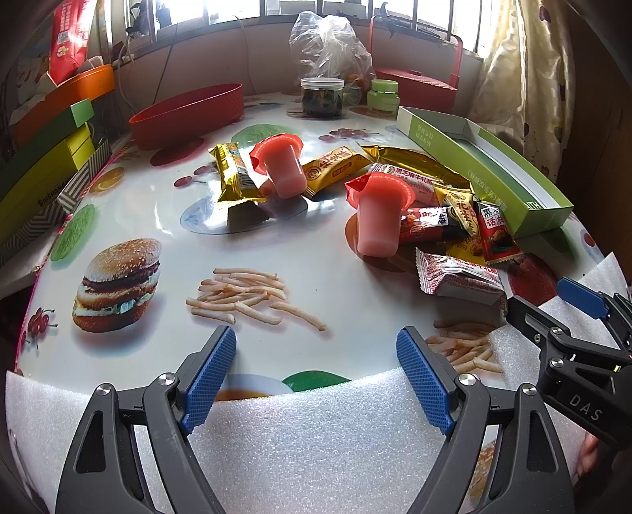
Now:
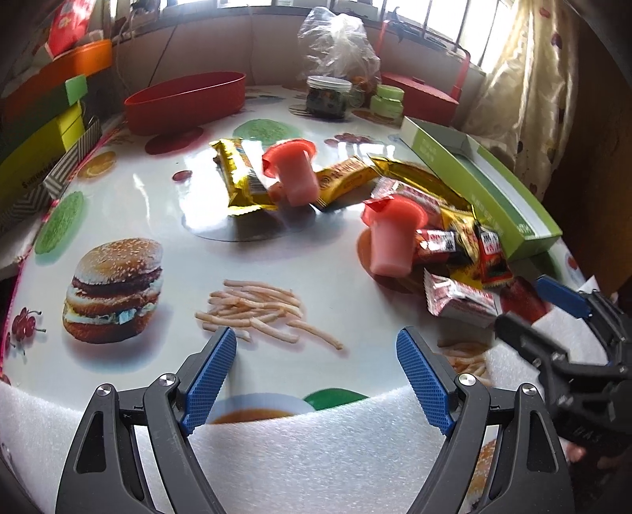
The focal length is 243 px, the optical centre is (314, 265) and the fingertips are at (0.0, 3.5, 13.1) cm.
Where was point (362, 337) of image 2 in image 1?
[347, 317]
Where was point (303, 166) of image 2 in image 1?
[289, 158]
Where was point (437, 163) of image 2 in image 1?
[434, 146]
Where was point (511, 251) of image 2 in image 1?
[516, 225]
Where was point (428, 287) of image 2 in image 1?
[420, 265]
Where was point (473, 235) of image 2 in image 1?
[471, 210]
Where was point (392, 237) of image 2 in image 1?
[375, 216]
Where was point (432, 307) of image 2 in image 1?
[425, 286]
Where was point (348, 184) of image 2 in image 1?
[337, 172]
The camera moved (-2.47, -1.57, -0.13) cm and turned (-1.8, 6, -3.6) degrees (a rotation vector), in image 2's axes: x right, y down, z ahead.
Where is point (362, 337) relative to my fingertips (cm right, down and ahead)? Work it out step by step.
In image 1: (347, 317)
Lens distortion: small
With the camera's turn undone = (347, 317) rotated by (1.8, -6, 3.6) degrees = (318, 310)
Shift in x = 318 - 362 = -44 px
Pixels from centre = 318 - 314 = 4 px
Depth = (focal length * move right - pixels from centre * move ahead) / shift = (243 * (-2.47) - 4 * (-0.13)) / (-44) = (-600.21 - (-0.52)) / (-44) = -599.69 / (-44) = 13.6 cm
Right of the camera ~ 2.8 cm
Down from the camera ~ 4.2 cm
From the fingertips = (right, down, depth) - fingertips = (2.8, 4.2, 13.6) - (0.0, 3.5, 13.1) = (2.8, 0.7, 0.5) cm
Between the fingers? maybe
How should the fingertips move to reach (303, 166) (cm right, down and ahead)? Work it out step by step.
In image 1: (289, 158)
Lens distortion: small
With the camera's turn undone = (289, 158) rotated by (1.8, -6, 3.6) degrees = (270, 145)
Shift in x = 270 - 303 = -33 px
Pixels from centre = 270 - 314 = -44 px
Depth = (focal length * move right - pixels from centre * move ahead) / shift = (243 * (-2.47) - (-44) * (-0.13)) / (-33) = (-600.21 - 5.72) / (-33) = -605.93 / (-33) = 18.4 cm
Right of the camera ~ -0.8 cm
Down from the camera ~ -8.0 cm
From the fingertips = (right, down, depth) - fingertips = (-0.8, -8.0, 18.4) - (0.0, 3.5, 13.1) = (-0.8, -11.5, 5.3) cm
Between the fingers? no
